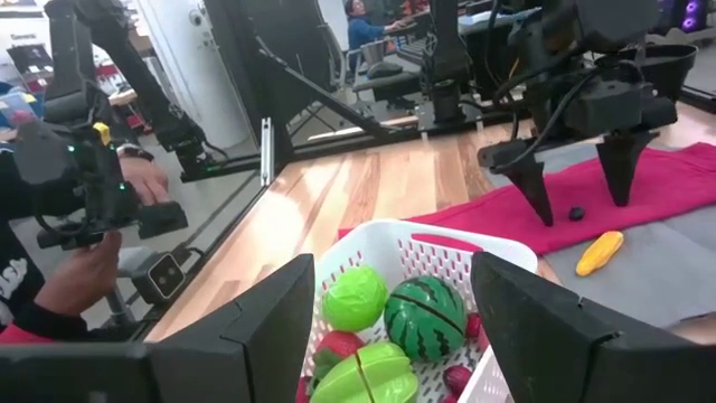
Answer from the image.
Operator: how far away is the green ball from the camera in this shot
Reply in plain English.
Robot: 0.264 m, roughly.
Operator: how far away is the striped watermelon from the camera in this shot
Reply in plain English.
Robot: 0.254 m, roughly.
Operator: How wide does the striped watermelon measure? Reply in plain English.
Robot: I'd put it at 0.060 m.
